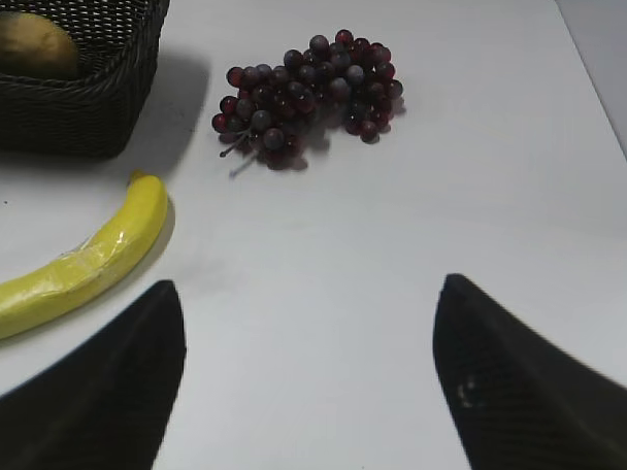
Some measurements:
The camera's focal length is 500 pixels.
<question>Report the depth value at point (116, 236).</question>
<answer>14.9 inches</answer>
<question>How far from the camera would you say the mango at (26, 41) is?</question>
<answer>17.6 inches</answer>
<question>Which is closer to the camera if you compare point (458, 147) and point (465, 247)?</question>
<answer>point (465, 247)</answer>
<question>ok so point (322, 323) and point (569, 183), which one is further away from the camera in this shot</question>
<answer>point (569, 183)</answer>
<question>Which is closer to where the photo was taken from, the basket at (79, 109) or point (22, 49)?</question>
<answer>the basket at (79, 109)</answer>
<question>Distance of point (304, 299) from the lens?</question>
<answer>15.1 inches</answer>
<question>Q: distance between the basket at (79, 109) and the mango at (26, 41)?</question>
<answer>4.8 inches</answer>
